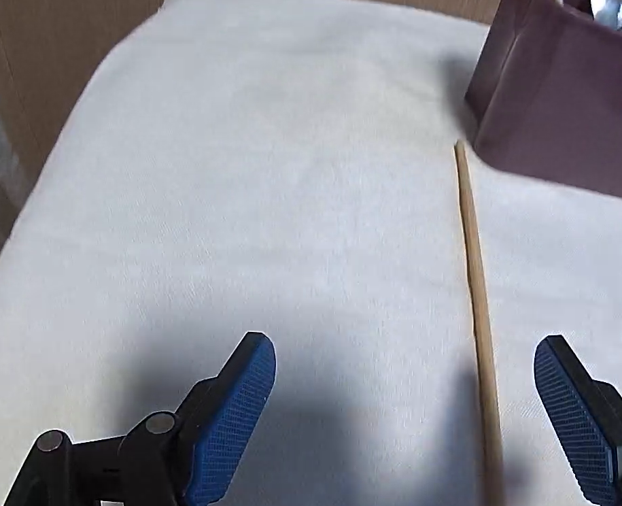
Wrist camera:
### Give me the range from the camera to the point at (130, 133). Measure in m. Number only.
0.213

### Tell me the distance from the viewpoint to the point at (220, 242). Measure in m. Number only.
0.179

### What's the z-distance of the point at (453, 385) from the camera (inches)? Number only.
5.8

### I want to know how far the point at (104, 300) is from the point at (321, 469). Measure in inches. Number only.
4.3

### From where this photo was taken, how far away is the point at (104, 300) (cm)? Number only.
16.1

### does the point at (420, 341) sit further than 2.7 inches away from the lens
Yes.

